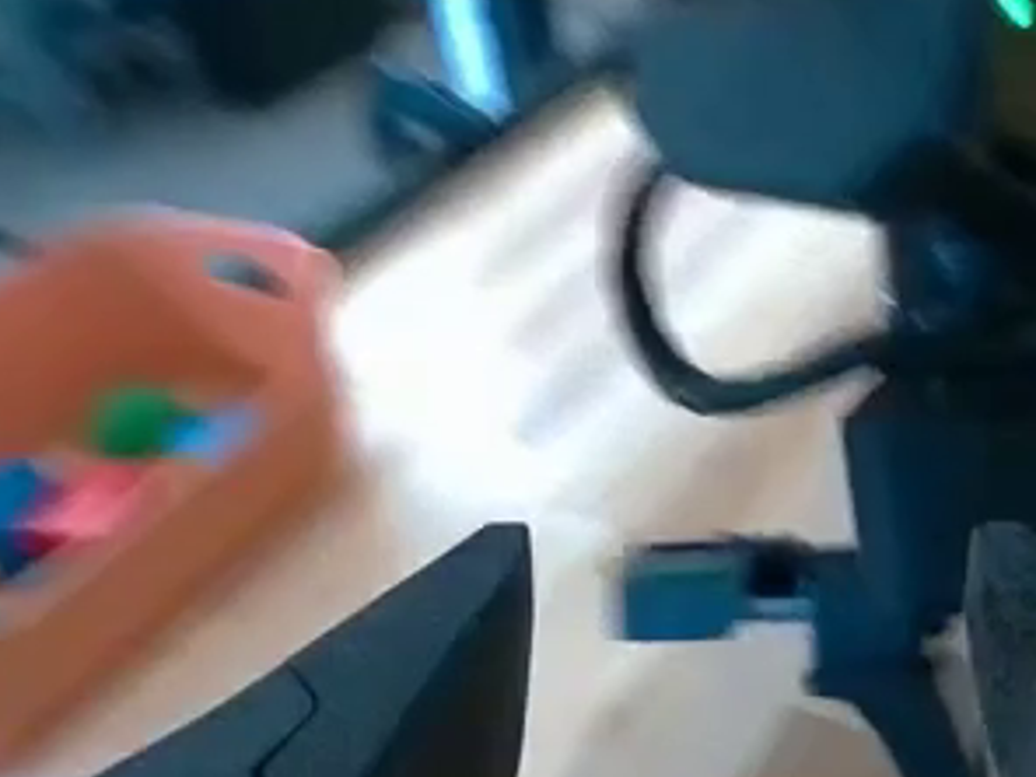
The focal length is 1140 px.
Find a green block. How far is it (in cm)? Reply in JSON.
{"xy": [134, 425], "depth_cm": 42.6}
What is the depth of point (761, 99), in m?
0.169
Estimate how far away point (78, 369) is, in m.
0.448
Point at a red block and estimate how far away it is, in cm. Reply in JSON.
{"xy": [47, 526], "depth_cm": 38.0}
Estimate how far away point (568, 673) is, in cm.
32.6
